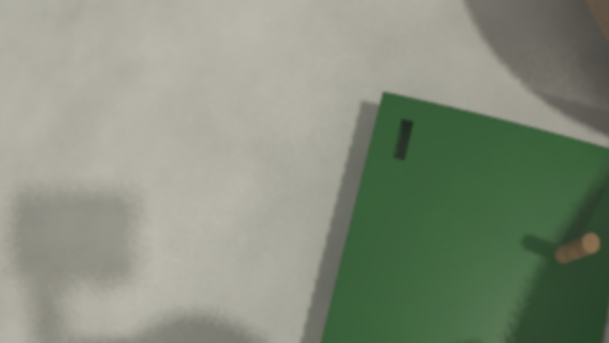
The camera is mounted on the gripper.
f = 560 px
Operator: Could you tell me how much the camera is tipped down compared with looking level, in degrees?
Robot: 73
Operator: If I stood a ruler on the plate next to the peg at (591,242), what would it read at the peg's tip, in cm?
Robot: 2.6
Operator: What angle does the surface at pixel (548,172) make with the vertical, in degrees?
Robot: 90
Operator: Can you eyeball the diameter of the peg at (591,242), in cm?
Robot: 0.6
